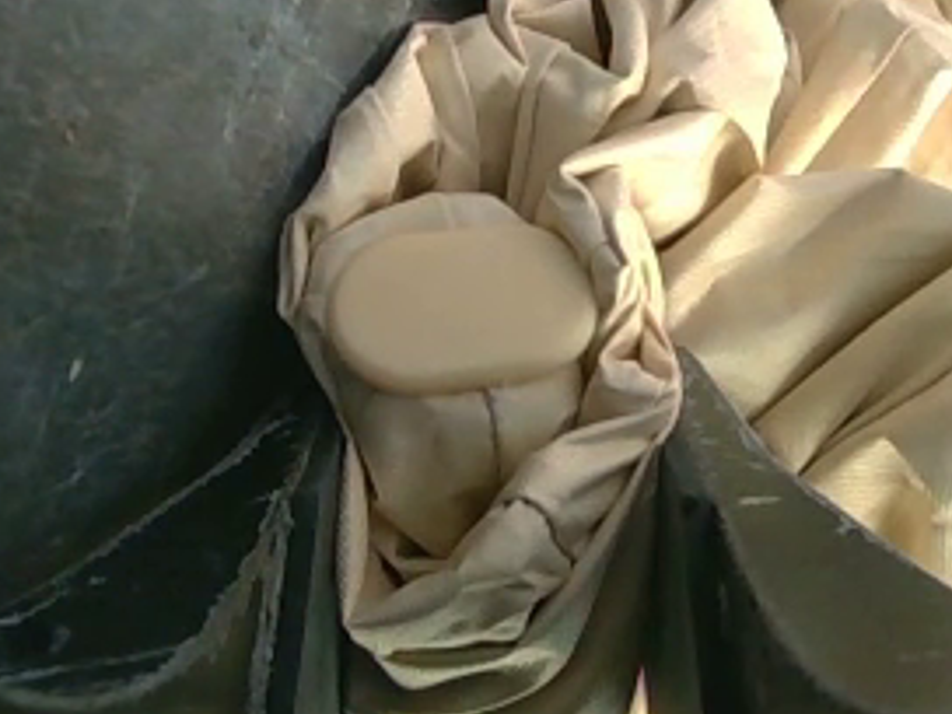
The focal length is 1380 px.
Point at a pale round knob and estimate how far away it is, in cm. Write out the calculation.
Pixel: (477, 309)
Edge pixels: (326, 324), (591, 296)
Apparent span = sqrt((591 - 326)^2 + (324 - 296)^2) = 266 px
Physical span: about 2.2 cm
Depth = focal length * physical span / apparent span = 1380 * 2.2 / 266 = 11.4 cm
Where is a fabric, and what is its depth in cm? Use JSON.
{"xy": [827, 92], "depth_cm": 16.1}
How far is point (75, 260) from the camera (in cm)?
8.7
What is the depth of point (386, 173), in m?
0.120
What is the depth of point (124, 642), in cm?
7.5
